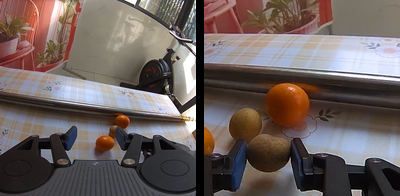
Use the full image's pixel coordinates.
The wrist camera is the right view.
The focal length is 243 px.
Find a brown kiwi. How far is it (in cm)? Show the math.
Position in the image: (268, 156)
Endpoints: (268, 134), (268, 172)
Size in pixels = 172 - 134 = 38 px
Physical size ≈ 2.2 cm
Distance from the camera = focal length × physical size / size in pixels = 243 × 2.2 / 38 = 14.1 cm
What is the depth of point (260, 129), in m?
0.197
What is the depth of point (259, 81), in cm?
23.8
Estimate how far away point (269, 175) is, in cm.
17.0
